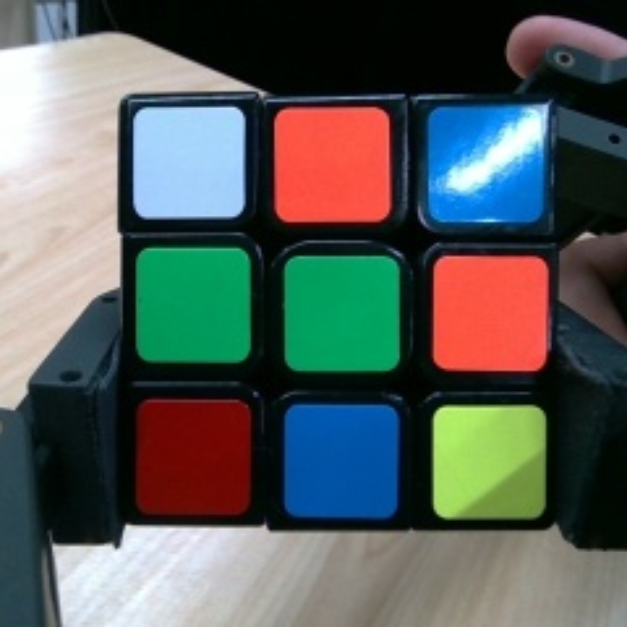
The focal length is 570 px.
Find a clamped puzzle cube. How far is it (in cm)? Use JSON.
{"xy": [335, 220], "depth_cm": 7.5}
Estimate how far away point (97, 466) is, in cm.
7.1
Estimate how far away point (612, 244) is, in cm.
17.7
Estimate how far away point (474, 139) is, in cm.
7.3
